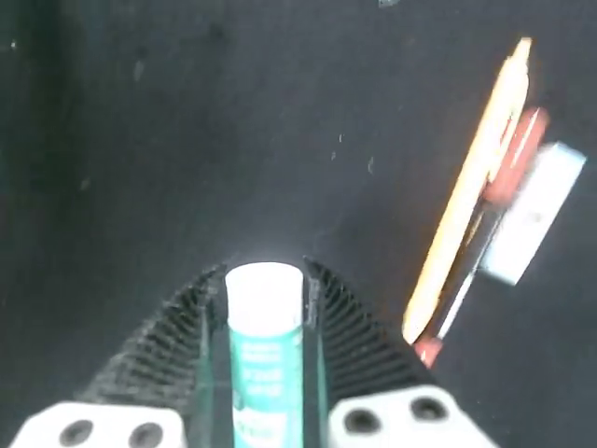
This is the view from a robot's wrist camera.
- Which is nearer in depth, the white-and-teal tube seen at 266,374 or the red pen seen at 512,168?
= white-and-teal tube
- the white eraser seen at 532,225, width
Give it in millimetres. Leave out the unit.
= 21
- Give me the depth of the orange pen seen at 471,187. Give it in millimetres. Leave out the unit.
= 188
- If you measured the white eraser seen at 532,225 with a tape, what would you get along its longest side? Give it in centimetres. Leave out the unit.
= 6.7
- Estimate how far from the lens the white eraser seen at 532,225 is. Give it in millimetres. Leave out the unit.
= 192
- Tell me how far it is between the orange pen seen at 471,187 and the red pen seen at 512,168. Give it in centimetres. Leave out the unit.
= 2.0
